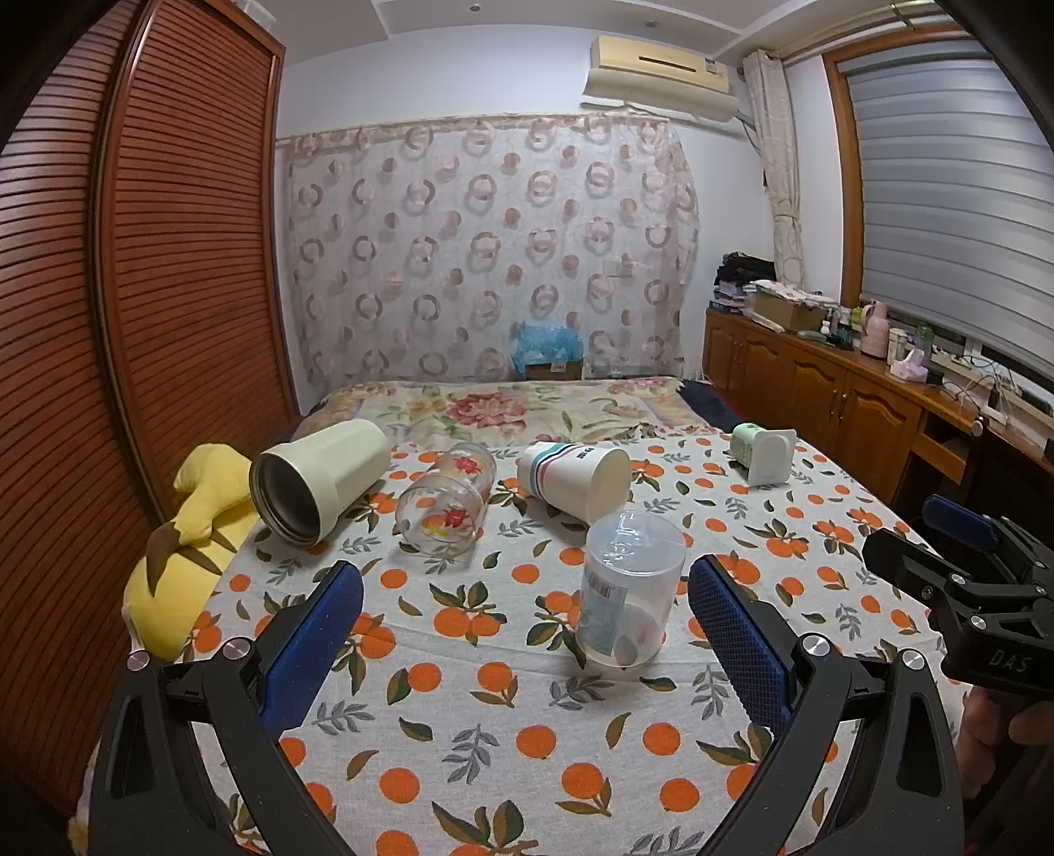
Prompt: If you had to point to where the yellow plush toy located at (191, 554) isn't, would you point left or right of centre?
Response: right

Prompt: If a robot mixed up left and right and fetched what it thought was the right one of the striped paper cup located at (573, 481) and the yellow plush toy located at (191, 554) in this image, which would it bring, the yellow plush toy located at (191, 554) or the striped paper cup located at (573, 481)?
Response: the yellow plush toy

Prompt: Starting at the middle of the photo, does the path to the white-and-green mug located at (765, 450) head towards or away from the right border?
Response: towards

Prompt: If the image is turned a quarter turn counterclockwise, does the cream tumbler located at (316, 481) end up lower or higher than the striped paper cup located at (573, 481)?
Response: lower

